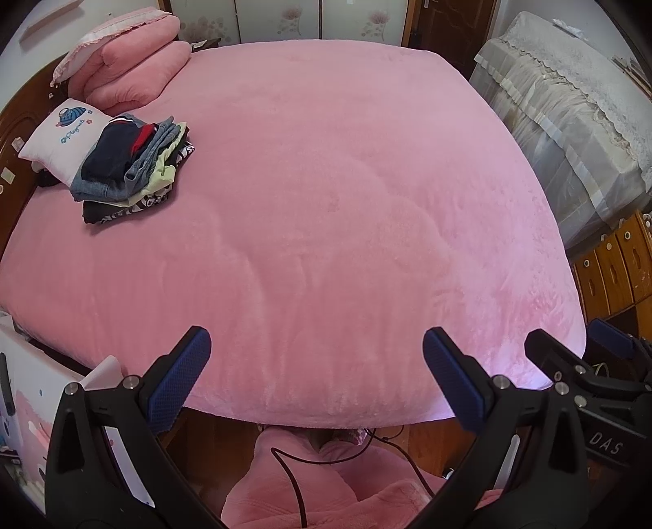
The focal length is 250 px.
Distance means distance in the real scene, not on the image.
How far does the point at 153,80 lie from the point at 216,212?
94.6cm

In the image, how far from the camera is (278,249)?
47.5 cm

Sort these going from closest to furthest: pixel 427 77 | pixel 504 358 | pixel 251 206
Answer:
pixel 504 358 < pixel 251 206 < pixel 427 77

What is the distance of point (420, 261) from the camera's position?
1.499 feet

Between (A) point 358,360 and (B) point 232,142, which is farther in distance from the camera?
(B) point 232,142

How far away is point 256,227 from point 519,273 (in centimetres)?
58.1

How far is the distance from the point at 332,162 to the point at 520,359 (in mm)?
608

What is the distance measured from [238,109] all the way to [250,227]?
49.8 centimetres

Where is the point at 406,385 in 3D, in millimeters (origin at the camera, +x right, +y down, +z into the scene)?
(142, 206, 357)

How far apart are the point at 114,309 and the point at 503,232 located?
0.912 m

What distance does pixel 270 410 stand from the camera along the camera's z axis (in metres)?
0.351

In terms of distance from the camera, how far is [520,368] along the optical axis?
0.337m

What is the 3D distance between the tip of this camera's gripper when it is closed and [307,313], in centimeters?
29.5

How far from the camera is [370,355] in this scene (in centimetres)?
38.4

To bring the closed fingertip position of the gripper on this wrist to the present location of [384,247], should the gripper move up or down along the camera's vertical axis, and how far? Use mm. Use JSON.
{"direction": "up", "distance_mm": 58}

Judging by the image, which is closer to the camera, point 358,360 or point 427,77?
point 358,360

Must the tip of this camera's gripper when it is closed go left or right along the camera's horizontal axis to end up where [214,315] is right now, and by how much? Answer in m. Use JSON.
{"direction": "left", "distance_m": 0.191}

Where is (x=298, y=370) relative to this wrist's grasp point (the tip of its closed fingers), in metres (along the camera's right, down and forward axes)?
(-0.034, 0.144, 0.246)

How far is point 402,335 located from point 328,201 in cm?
30.6

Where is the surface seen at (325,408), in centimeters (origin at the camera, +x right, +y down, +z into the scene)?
(0.9, 23.7, 34.9)

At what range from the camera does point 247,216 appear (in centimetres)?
51.2

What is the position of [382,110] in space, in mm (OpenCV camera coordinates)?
(198, -476, 685)

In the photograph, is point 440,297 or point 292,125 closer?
point 440,297

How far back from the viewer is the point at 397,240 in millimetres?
478

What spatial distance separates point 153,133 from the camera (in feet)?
1.652

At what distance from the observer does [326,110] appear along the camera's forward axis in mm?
679

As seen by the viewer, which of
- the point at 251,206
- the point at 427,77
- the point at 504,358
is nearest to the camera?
the point at 504,358
